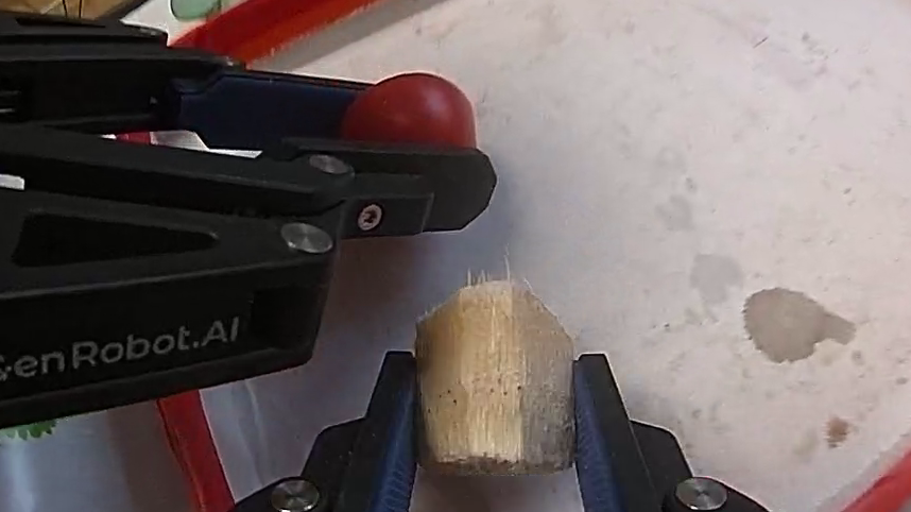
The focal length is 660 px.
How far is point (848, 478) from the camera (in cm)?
12.1
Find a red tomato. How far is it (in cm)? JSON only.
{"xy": [417, 108], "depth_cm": 14.7}
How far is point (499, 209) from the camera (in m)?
0.172
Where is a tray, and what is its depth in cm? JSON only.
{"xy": [741, 65], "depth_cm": 19.0}
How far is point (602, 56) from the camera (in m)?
0.199
